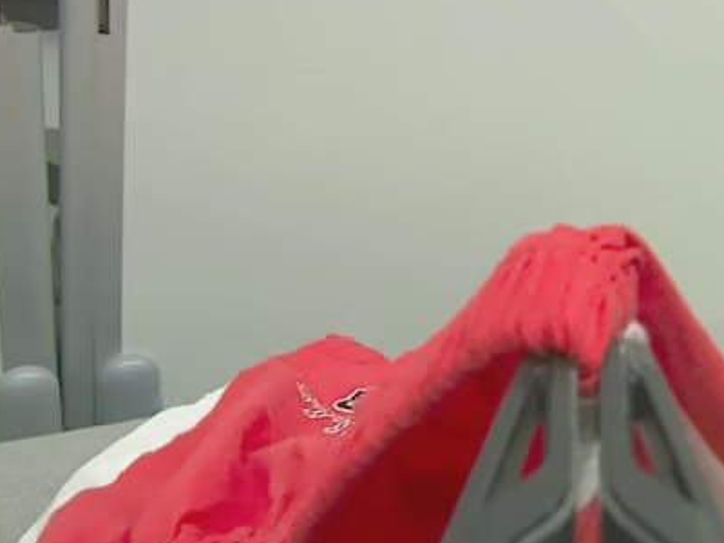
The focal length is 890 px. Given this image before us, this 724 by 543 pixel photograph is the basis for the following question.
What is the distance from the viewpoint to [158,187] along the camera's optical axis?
644 millimetres

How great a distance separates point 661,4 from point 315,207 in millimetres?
360

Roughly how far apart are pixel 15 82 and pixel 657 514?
1.877ft

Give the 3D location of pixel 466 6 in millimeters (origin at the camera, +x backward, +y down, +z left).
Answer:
(-686, -201, -80)

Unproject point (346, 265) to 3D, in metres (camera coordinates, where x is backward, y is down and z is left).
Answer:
(-0.735, -0.004, 0.010)

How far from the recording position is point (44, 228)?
24.55 inches

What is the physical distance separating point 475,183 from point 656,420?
681 millimetres

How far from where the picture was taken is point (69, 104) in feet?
1.98

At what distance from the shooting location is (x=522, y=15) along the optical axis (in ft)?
2.33

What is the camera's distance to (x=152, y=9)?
1.960 feet

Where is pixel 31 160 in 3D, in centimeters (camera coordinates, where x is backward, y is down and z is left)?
(-60.4, -6.7, 19.8)

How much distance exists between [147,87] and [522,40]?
0.29 meters

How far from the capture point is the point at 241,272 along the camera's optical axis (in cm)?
69.8

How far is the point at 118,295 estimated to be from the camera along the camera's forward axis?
66.6 cm

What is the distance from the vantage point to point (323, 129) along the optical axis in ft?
2.22

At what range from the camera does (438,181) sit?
0.74 metres
